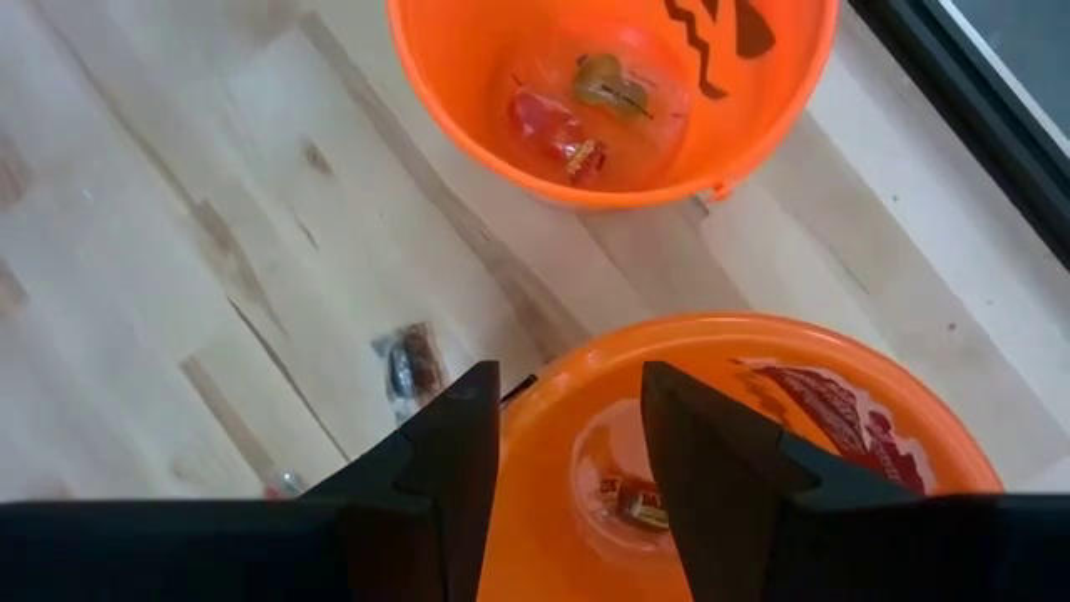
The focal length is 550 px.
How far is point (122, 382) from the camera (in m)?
0.294
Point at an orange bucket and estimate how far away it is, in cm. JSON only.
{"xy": [458, 35], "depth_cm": 22.9}
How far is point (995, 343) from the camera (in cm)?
27.9
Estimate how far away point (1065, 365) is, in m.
0.278
